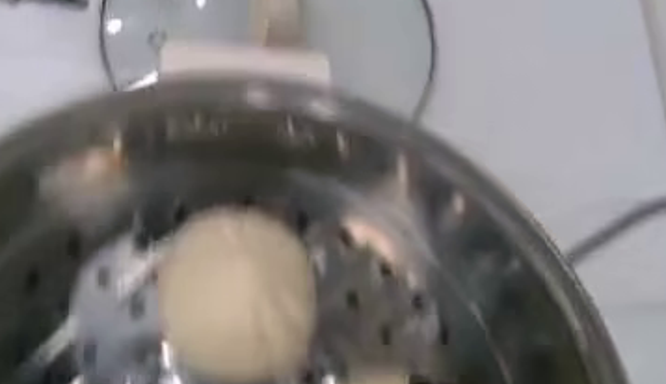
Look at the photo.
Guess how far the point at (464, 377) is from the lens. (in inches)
About 11.2 inches.
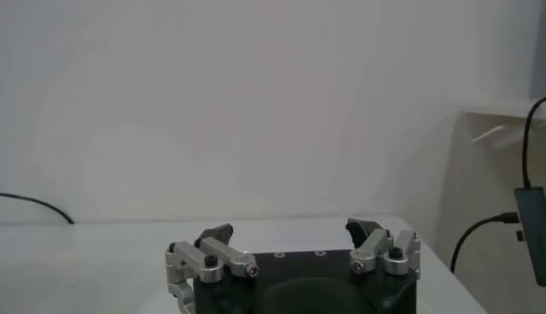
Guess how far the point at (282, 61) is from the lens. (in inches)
About 20.7 inches.
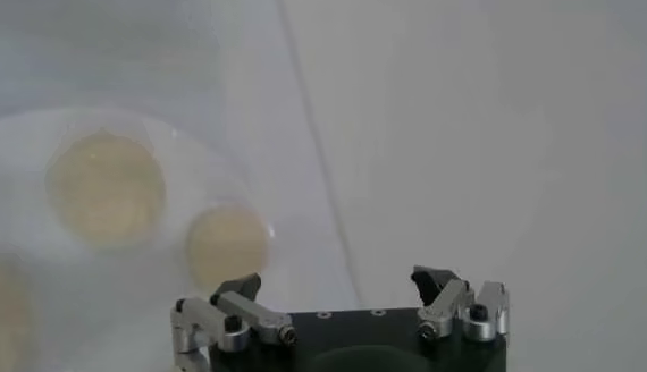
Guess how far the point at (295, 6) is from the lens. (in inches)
About 23.0 inches.
